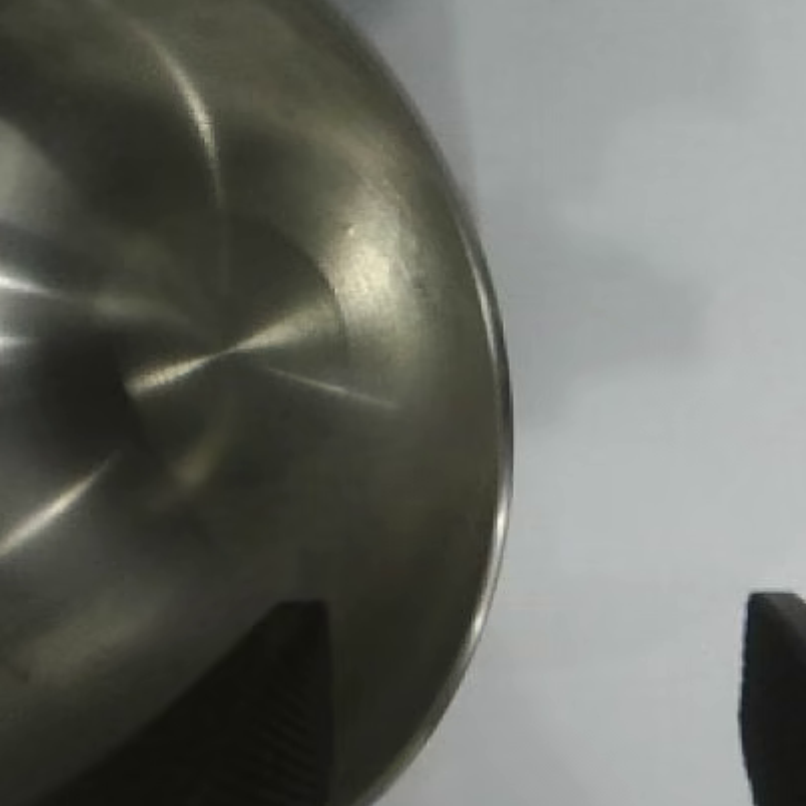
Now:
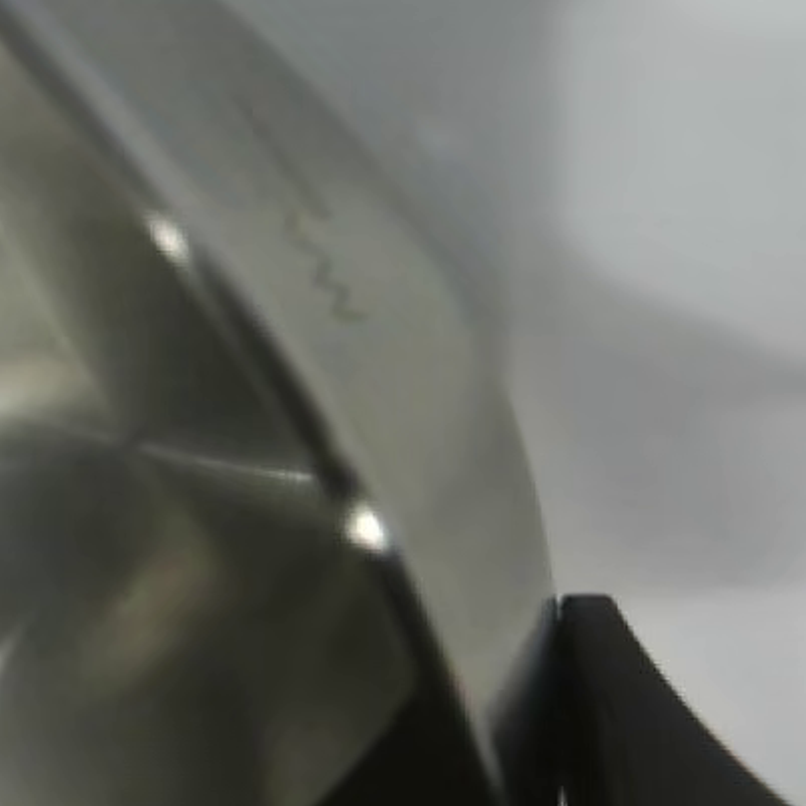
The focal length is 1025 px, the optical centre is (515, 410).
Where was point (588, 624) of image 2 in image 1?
on the gripper
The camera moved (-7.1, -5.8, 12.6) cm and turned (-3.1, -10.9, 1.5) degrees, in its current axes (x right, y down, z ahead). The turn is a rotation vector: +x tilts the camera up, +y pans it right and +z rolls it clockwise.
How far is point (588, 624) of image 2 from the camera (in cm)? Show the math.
Same point in image 1: it moves with the camera, so can't triangulate
Depth ≈ 10.9 cm
